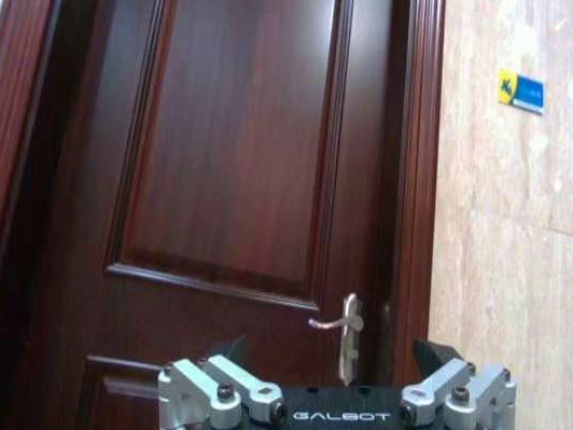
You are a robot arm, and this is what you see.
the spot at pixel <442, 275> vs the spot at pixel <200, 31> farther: spot at pixel <200, 31>
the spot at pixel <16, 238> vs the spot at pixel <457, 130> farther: spot at pixel <457, 130>
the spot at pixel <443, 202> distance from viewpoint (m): 0.726
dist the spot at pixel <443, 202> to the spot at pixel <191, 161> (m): 0.550
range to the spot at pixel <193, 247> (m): 0.753
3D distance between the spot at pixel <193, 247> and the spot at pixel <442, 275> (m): 0.524
